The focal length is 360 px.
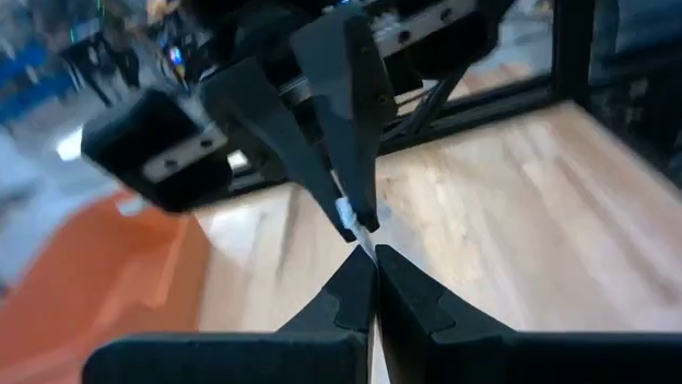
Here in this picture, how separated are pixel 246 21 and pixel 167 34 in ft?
15.081

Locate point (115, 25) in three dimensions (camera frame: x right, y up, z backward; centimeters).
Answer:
(-229.2, 168.5, -358.3)

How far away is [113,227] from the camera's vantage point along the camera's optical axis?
52.9 cm

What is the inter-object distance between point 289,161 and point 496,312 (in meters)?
0.274

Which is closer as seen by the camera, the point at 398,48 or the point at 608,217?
the point at 398,48

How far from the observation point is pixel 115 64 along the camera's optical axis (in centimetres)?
372.5

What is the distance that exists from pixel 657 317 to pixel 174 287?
450 mm

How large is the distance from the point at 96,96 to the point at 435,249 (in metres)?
4.801

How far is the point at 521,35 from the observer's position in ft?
1.926

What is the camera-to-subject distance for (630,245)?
320 millimetres

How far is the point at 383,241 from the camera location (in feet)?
1.400

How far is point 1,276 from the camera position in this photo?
2.339 meters

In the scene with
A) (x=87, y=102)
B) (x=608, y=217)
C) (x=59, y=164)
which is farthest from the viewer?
(x=87, y=102)

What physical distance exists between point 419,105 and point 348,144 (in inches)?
16.94

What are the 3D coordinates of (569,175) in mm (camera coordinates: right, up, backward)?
(263, 19, -404)

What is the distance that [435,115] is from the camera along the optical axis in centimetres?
52.0

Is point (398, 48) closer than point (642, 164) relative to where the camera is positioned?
Yes

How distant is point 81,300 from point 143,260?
9.7cm

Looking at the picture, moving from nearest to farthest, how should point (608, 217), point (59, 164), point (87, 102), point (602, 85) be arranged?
point (608, 217)
point (602, 85)
point (59, 164)
point (87, 102)

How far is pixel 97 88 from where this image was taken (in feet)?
12.245

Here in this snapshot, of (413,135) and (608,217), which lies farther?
(413,135)

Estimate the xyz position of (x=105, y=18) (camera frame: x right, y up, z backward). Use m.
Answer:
(-2.339, 1.724, -3.504)

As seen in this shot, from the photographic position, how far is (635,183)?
0.367 m
